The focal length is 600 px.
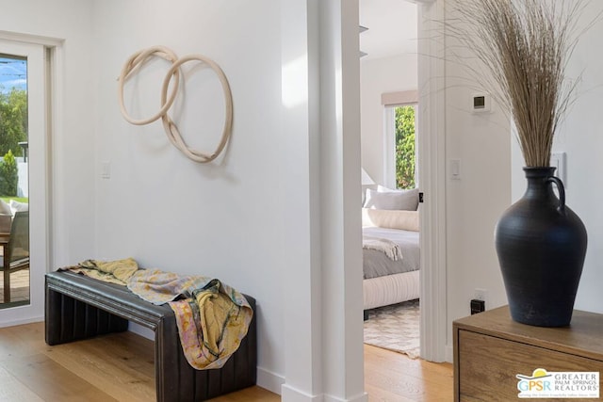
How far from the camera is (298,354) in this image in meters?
2.57

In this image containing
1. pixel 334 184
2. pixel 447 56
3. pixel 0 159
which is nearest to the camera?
pixel 334 184

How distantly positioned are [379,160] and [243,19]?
450 centimetres

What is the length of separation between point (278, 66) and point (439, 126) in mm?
978

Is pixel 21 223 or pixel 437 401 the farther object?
pixel 21 223

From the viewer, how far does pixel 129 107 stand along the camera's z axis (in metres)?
3.86

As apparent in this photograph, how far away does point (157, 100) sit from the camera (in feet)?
11.8

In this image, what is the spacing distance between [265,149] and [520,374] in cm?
169

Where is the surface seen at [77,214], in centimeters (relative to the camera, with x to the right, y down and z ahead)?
(-161, 9, 427)

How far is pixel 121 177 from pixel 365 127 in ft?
13.2

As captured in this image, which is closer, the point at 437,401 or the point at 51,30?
the point at 437,401

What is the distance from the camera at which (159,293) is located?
3.00 meters

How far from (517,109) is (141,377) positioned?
92.0 inches

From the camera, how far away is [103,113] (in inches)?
166

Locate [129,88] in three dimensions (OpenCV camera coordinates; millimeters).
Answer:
(-1114, -726, 3857)

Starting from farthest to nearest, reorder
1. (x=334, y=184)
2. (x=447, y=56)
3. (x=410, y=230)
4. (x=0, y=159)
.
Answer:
(x=410, y=230) > (x=0, y=159) > (x=447, y=56) > (x=334, y=184)

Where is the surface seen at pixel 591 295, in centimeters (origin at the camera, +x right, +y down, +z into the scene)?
(83, 27, 170)

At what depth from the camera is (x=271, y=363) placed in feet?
9.36

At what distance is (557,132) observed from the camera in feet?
5.74

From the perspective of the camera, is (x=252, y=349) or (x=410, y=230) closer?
(x=252, y=349)

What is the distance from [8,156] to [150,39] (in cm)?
138

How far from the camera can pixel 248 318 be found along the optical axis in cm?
283

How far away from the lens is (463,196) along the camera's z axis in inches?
124
